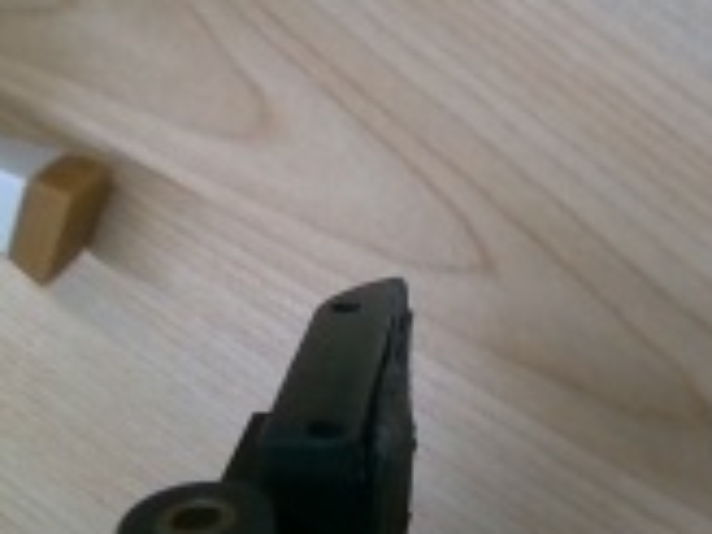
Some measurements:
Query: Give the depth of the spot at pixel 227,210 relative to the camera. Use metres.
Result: 0.150
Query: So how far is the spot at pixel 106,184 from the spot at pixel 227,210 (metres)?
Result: 0.018
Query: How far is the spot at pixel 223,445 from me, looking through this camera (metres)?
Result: 0.152
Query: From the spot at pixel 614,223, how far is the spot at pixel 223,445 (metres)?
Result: 0.070
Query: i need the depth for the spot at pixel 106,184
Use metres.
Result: 0.148
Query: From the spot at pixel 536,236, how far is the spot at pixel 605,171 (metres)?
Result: 0.014
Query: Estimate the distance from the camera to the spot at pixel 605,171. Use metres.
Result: 0.135
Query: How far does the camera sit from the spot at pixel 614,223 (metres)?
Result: 0.135
